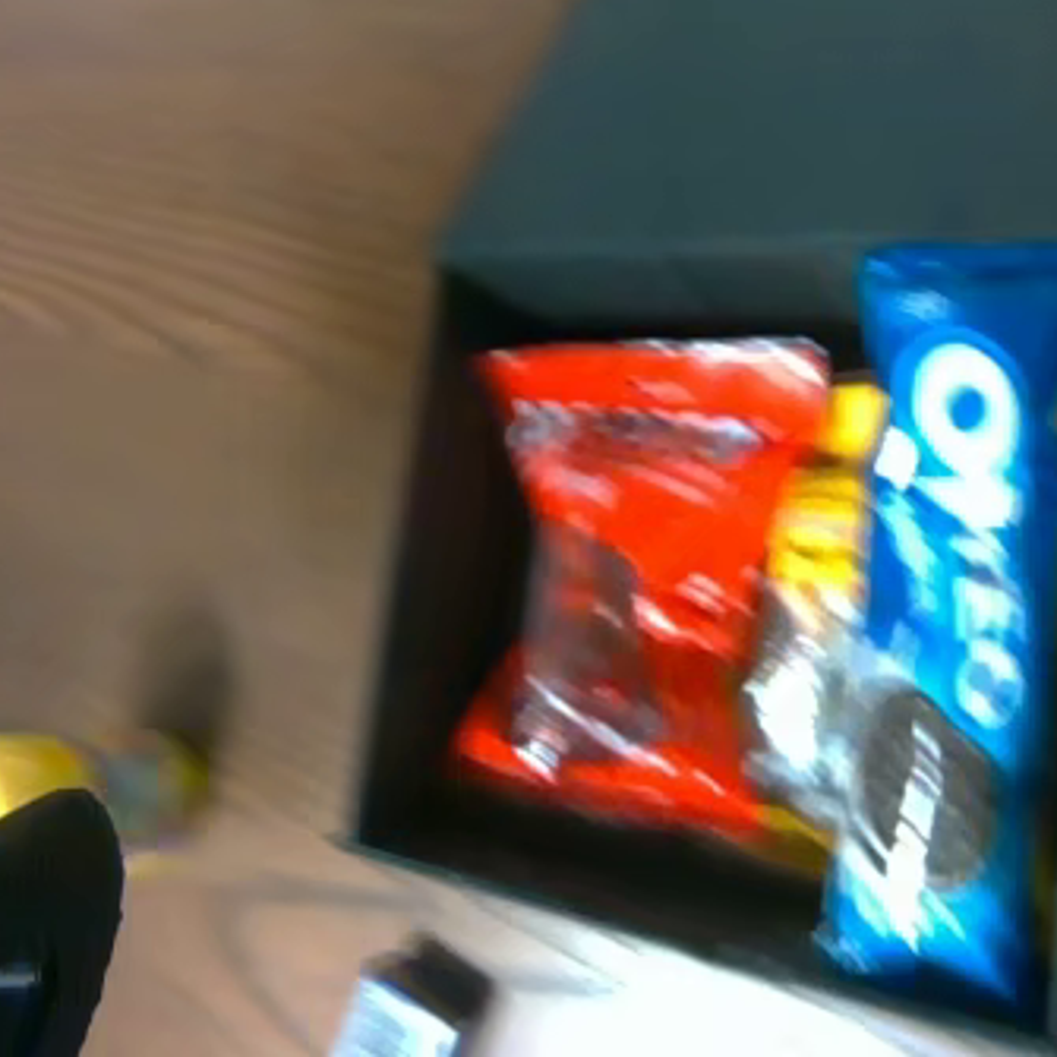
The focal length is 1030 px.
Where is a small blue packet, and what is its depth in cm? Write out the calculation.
Position in the image: (979, 310)
Opposite edges: (901, 975), (992, 249)
Apparent size = sqrt((992 - 901)^2 + (975 - 249)^2) = 732 px
True size ≈ 16.8 cm
Depth = focal length * true size / apparent size = 1030 * 16.8 / 732 = 23.6 cm
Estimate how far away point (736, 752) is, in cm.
29.3
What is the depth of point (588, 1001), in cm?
33.9
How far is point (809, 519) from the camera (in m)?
0.281
